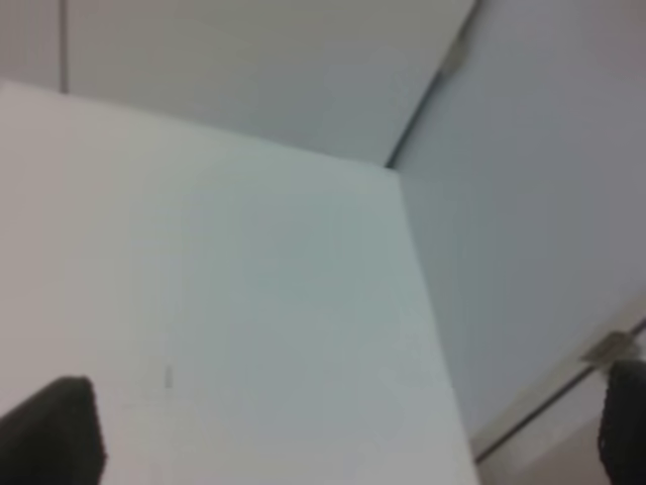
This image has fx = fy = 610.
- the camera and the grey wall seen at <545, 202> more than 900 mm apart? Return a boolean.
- false
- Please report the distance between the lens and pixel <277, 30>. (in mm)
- 672 mm
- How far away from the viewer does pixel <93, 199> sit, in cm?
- 63.7 cm
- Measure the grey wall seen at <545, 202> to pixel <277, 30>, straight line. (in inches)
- 13.3 in
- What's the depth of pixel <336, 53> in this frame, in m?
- 0.704 m
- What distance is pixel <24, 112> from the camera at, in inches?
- 26.7 in
